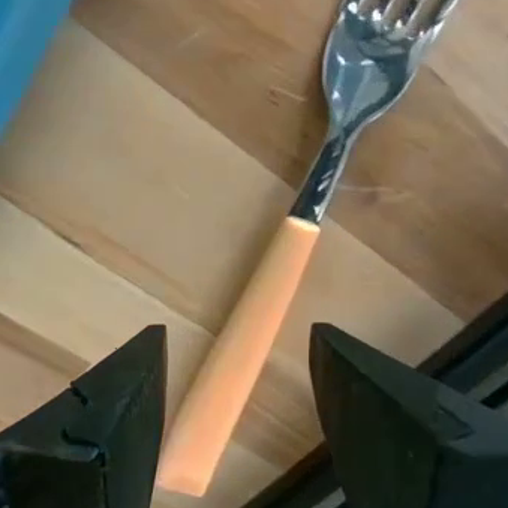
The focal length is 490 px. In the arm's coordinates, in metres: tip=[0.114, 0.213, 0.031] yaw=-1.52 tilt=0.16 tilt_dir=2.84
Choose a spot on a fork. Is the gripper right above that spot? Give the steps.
Fork: pixel (310, 215)
Where the gripper would land: (241, 249)
Gap right in the picture ≈ 0.018 m
Gap up in the picture ≈ 0.014 m
Picture right, in the arm's axes = (cos(yaw), sin(yaw)) = (cos(-1.52), sin(-1.52)) = (0.051, -0.999)
Picture up, in the arm's axes = (-sin(yaw), cos(yaw)) = (0.999, 0.051)
Move = gap right * picture right + gap up * picture up = 0.018 * (0.051, -0.999) + 0.014 * (0.999, 0.051) = (0.015, -0.017) m
Target = tip + move = (0.114, 0.213) + (0.015, -0.017) = (0.129, 0.196) m
Distance to move = sqrt(0.015^2 + (-0.017)^2) = 0.023 m
Lined up (within 0.02 m)? 0.023 >= 0.02, so no
